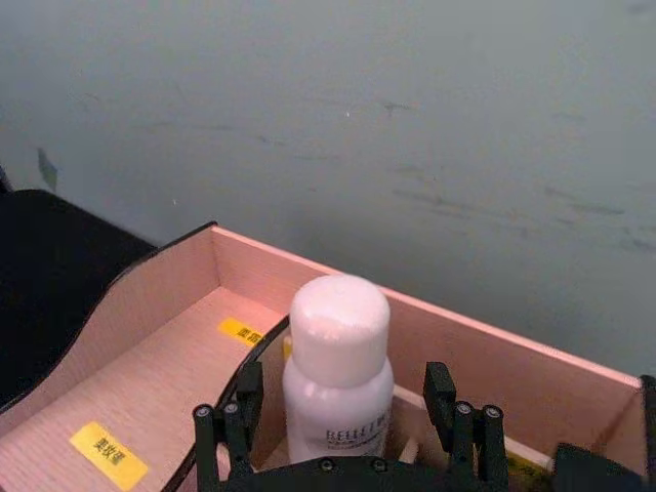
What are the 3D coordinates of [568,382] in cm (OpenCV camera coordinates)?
(11.7, 6.6, 19.3)

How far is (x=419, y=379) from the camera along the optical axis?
9.80 inches

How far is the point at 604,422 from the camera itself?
0.192 meters

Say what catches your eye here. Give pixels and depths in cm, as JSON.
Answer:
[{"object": "facial cleanser", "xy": [337, 329], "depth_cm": 13.0}]

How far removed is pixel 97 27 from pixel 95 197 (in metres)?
0.263

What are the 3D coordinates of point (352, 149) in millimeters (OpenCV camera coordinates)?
(20, -72, 300)

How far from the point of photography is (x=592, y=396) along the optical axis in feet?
0.619

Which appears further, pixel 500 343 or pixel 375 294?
pixel 500 343

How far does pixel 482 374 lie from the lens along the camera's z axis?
219 mm

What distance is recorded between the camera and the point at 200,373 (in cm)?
25.0

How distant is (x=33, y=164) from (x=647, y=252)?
83.2 centimetres

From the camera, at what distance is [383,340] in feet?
0.458

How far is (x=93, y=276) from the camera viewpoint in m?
0.481

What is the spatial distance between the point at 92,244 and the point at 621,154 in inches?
22.76

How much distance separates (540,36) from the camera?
0.669ft

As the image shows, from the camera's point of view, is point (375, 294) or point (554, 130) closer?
point (375, 294)

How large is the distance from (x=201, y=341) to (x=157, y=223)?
0.298 metres

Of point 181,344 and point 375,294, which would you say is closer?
point 375,294
